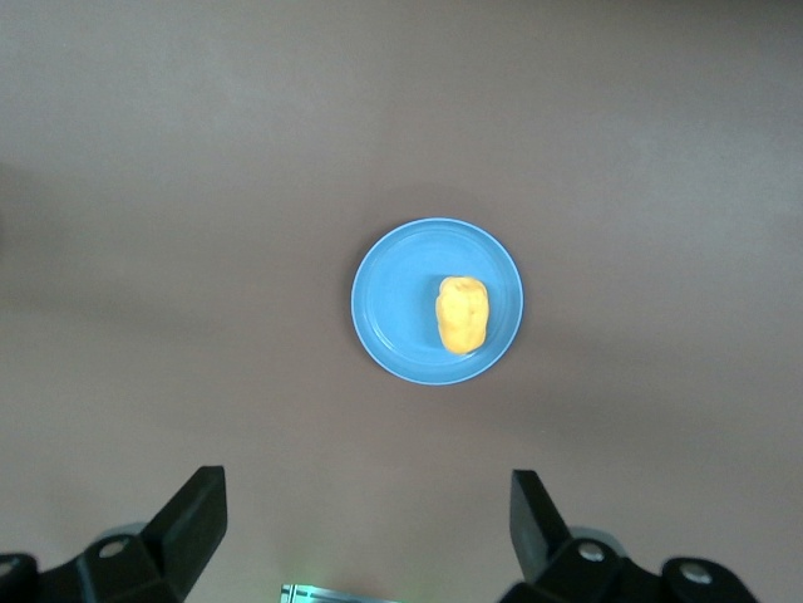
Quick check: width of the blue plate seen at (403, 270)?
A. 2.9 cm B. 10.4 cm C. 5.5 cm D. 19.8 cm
D. 19.8 cm

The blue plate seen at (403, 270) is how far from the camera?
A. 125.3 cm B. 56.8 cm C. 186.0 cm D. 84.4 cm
B. 56.8 cm

